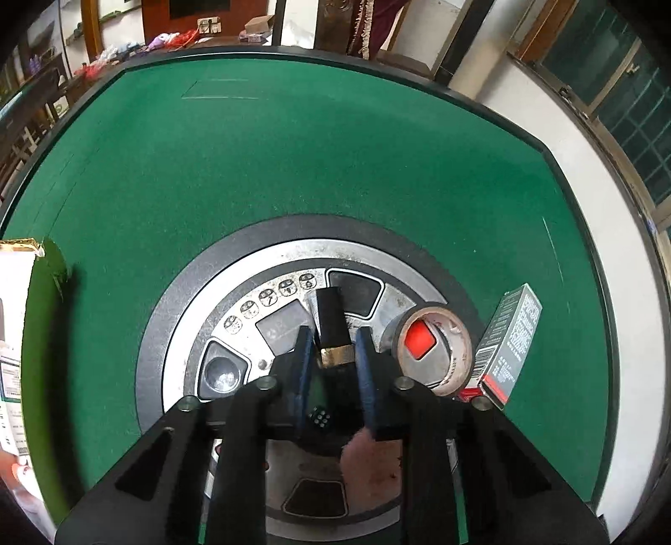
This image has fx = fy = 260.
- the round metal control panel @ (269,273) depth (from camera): 15.4 centimeters.
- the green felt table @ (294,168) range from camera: 19.2 centimeters.
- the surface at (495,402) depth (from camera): 11.7 centimeters.
